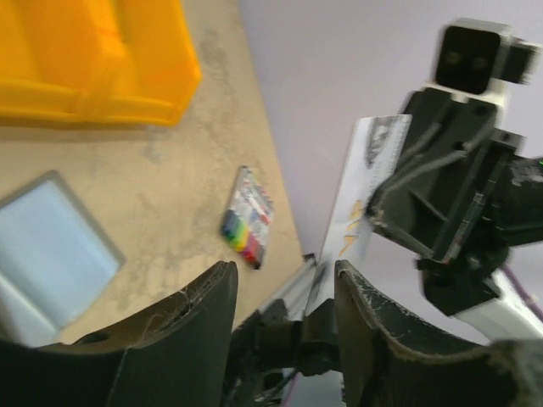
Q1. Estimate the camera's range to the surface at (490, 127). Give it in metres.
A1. 0.209 m

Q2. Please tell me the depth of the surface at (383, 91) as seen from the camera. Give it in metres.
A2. 0.661 m

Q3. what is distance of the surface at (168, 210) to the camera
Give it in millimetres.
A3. 436 mm

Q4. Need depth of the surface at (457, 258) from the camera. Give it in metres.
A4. 0.300 m

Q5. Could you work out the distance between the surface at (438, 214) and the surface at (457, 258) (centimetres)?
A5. 12.0 cm

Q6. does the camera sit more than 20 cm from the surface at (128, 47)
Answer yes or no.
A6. yes

